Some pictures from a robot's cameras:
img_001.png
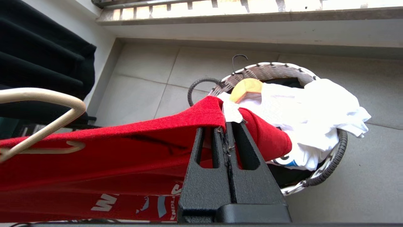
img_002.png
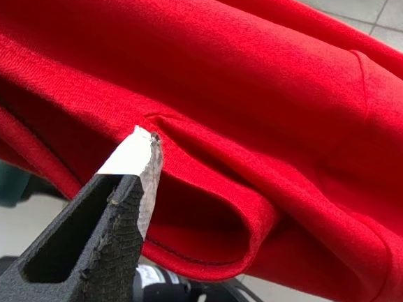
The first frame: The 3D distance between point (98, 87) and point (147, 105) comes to 0.50 metres.
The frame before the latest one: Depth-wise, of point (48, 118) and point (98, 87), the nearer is point (48, 118).
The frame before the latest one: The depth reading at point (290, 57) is 0.92 metres.
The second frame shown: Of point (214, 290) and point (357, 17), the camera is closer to point (214, 290).
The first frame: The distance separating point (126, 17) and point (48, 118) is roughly 0.80 metres.
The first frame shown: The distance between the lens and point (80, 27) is 1.30 metres.
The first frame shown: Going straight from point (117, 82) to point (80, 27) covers 0.42 metres.
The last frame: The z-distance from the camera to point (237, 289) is 0.59 metres.
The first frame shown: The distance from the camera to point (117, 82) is 1.52 metres.
